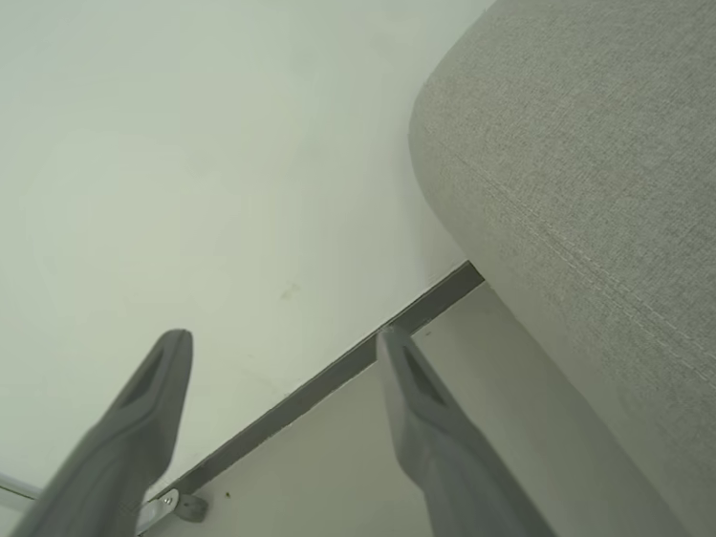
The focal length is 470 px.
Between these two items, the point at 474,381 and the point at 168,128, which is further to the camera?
the point at 474,381

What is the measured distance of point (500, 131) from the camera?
0.34m

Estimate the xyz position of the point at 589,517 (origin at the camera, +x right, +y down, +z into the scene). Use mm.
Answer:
(230, 246, 451)

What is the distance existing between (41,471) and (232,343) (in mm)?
466

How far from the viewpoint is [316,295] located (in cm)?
68.5

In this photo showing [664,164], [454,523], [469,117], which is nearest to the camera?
[454,523]

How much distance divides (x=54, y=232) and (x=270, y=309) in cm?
30.1

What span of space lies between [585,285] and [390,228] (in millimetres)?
416

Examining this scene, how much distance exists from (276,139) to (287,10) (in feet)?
0.42

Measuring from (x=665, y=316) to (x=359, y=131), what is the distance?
431 mm

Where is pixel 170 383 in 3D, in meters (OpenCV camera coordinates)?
(-0.038, 0.023, 0.089)

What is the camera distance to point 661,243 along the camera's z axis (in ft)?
0.72

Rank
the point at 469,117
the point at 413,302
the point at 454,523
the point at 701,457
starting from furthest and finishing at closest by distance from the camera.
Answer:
the point at 413,302 → the point at 469,117 → the point at 701,457 → the point at 454,523

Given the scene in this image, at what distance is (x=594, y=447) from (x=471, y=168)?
334mm

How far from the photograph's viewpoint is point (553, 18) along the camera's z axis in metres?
0.35

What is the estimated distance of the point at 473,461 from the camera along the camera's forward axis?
75mm

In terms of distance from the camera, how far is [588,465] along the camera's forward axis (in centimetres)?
48.4

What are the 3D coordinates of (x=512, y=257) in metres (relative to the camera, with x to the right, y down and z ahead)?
(0.101, -0.006, 0.322)

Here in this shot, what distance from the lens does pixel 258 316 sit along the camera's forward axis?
2.239 feet

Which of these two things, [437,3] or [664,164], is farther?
[437,3]

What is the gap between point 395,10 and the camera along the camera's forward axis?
521 mm

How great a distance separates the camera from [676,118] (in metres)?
0.23
